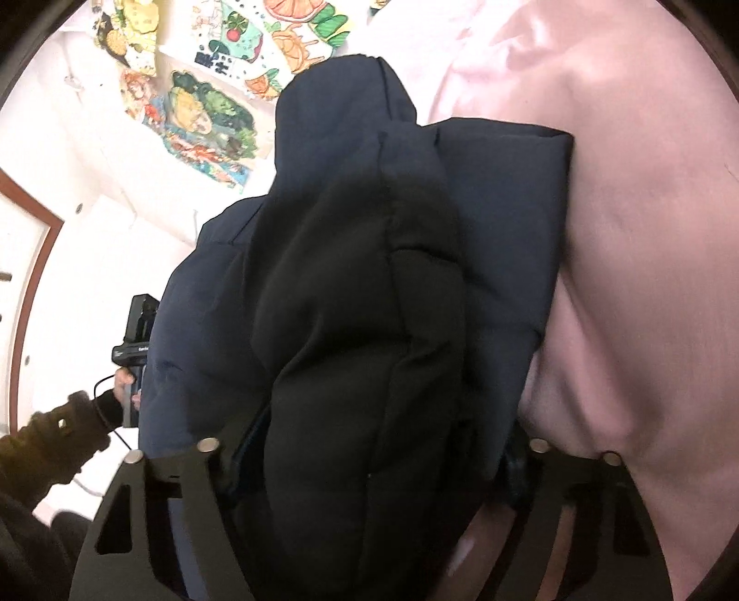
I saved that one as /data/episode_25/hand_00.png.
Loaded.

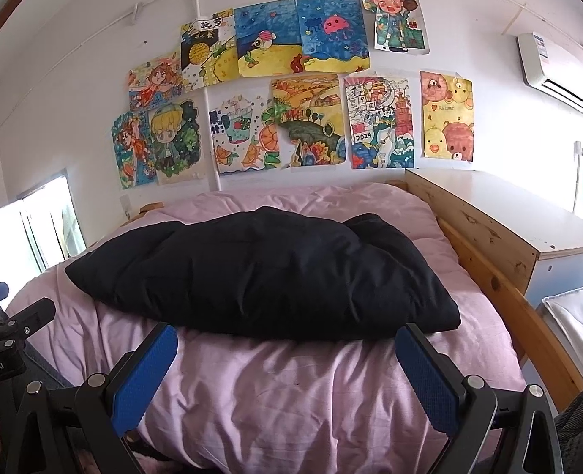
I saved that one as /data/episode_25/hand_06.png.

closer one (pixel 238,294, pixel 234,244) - Pixel 238,294
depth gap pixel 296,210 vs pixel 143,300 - 22 in
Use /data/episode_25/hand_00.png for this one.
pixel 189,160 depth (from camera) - 29 in
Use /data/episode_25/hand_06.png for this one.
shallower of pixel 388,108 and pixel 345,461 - Pixel 345,461
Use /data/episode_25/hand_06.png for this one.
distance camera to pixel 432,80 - 32 in
